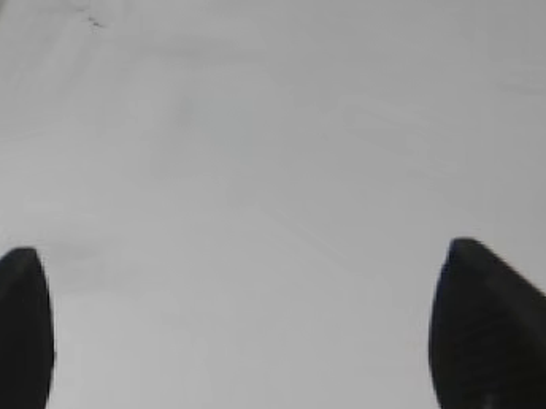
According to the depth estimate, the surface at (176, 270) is 35.9 cm from the camera.
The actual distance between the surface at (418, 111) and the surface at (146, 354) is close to 20.0 cm.
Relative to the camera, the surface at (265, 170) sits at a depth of 39.7 cm.
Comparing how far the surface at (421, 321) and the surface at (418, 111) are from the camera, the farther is the surface at (418, 111).
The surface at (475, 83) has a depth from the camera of 44.8 cm.
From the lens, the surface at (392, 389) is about 33.9 cm away.
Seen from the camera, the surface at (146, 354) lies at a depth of 33.5 cm.
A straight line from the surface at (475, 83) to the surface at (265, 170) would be 14.1 cm long.
